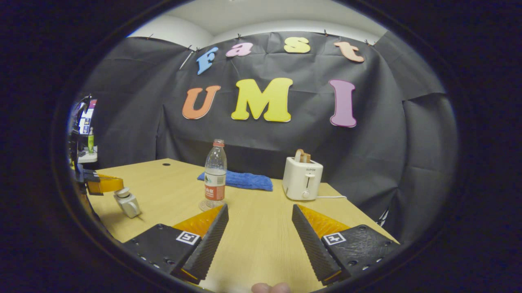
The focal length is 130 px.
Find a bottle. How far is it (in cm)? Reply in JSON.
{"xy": [215, 175], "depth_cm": 32.6}
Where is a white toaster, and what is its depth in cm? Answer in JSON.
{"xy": [302, 179], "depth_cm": 47.6}
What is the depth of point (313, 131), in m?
0.679
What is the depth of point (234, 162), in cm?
83.7
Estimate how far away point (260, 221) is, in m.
0.324
